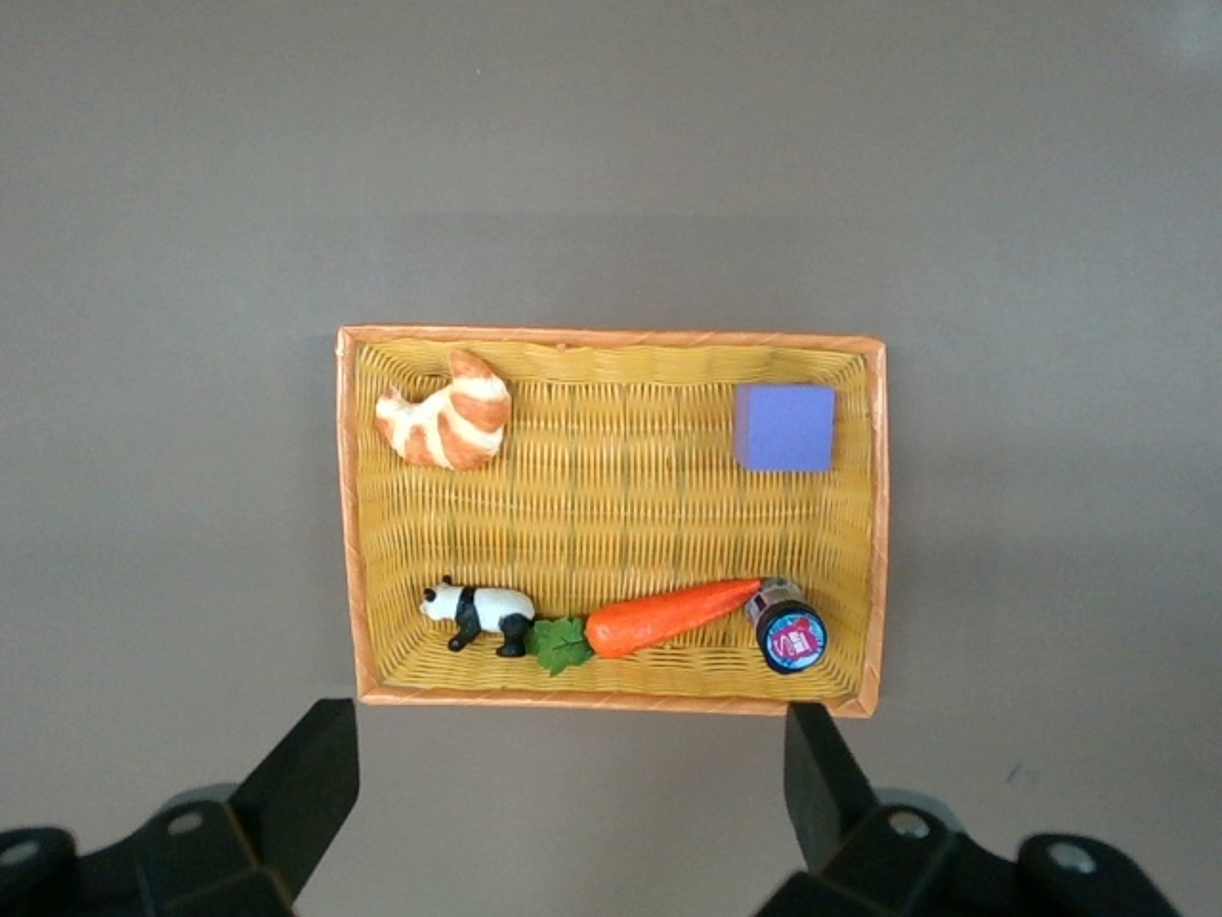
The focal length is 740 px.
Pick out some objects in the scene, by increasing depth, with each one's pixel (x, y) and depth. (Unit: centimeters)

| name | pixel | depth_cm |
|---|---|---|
| small jar | [791, 637] | 52.3 |
| blue cube | [778, 426] | 53.1 |
| croissant | [461, 426] | 54.8 |
| orange carrot | [619, 629] | 57.9 |
| panda figurine | [476, 610] | 58.3 |
| yellow wicker basket | [615, 476] | 60.0 |

